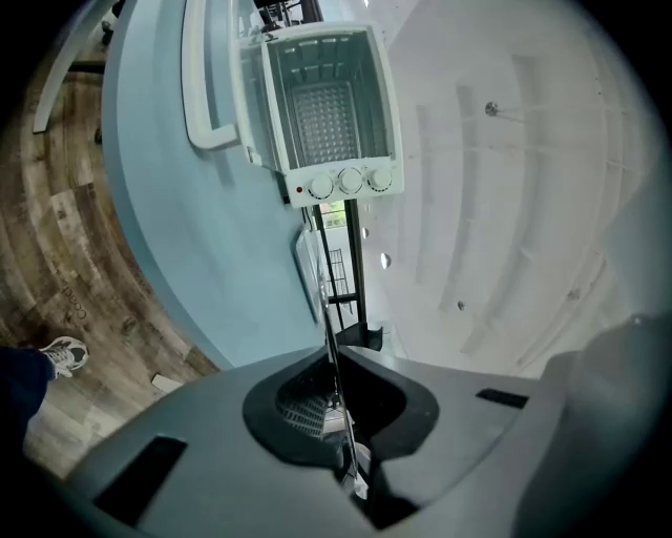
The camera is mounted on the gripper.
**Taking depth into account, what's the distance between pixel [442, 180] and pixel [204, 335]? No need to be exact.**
About 4.3 m.

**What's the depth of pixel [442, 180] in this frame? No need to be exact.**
Maybe 2.9 m.

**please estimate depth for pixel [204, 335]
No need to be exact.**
Looks like 0.1 m.

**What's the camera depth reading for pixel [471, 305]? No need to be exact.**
Estimated at 2.8 m.

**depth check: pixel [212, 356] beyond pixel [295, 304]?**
No.

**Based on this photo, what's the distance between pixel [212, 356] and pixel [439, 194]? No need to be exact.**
Around 4.3 m.

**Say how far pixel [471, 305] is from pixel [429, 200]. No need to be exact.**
2.7 m or so.

